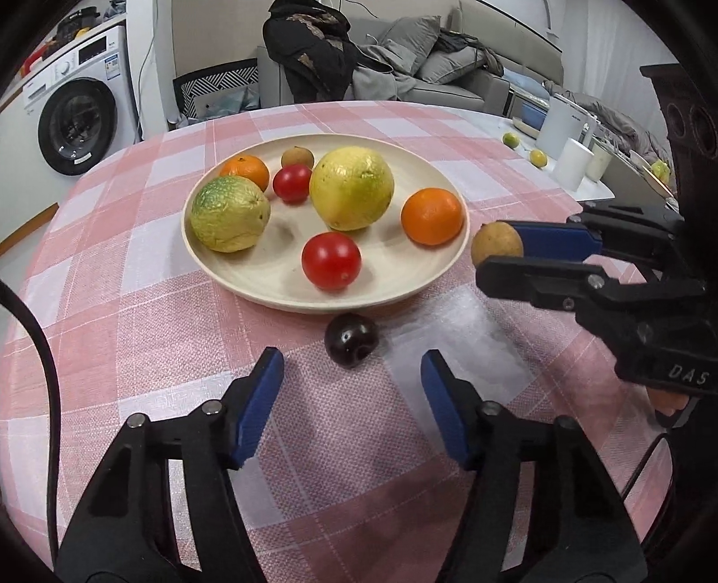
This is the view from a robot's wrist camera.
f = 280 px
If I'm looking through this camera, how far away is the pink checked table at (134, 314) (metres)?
Estimated at 0.131 m.
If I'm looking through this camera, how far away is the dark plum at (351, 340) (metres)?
Estimated at 0.119 m.
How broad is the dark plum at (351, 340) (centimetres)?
Just about 2.5 cm.
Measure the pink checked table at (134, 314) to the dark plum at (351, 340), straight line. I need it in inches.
approx 5.3 in
